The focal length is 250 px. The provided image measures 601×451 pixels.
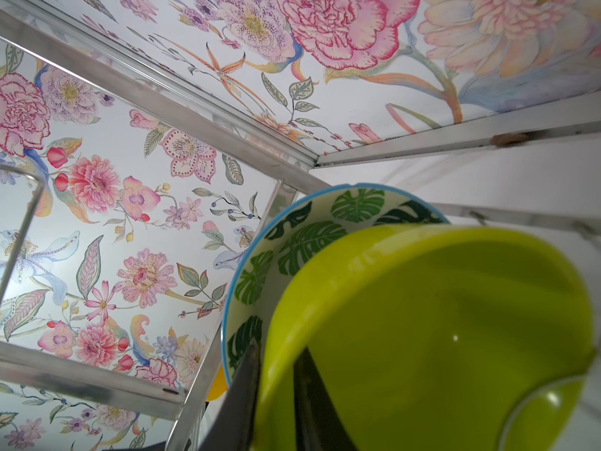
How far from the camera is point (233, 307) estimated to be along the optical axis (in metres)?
0.108

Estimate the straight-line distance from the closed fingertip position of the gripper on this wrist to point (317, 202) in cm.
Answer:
6.2

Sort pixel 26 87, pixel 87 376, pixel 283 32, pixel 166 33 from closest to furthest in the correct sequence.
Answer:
1. pixel 87 376
2. pixel 283 32
3. pixel 166 33
4. pixel 26 87

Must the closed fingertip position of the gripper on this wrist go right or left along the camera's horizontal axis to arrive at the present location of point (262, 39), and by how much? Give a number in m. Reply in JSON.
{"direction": "left", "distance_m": 0.038}

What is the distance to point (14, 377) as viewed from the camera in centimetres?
12.7

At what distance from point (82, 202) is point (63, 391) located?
614 mm

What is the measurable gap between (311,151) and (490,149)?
19.33 inches

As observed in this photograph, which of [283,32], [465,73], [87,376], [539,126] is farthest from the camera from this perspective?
[283,32]

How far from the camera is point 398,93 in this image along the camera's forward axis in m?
0.296

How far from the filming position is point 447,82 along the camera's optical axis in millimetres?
248

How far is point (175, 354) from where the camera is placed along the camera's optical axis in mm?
705

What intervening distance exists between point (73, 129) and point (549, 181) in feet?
2.673

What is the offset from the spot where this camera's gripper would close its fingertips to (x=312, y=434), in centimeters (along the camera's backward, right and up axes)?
(3.6, 1.4, 0.2)

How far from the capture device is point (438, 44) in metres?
0.217

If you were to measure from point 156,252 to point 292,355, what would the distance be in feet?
2.287

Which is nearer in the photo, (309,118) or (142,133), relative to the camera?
(309,118)

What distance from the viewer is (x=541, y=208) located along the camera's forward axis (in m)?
0.175

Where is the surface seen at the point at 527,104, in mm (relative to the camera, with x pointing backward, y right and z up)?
(-232, 190, 97)

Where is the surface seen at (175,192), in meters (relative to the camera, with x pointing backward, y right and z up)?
(-0.633, -0.333, 0.082)

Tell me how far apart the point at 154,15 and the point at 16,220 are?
22.69 inches

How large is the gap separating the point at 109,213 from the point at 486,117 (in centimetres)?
75.0

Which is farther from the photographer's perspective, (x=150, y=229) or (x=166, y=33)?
(x=150, y=229)

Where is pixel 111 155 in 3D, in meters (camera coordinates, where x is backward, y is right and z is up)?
(-0.574, -0.473, 0.163)

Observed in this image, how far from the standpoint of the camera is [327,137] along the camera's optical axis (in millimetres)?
533

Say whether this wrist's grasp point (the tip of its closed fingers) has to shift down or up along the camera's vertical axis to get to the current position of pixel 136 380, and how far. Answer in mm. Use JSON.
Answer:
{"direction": "down", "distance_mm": 46}

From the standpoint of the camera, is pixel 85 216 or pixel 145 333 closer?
pixel 85 216

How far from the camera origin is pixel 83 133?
54.8 centimetres
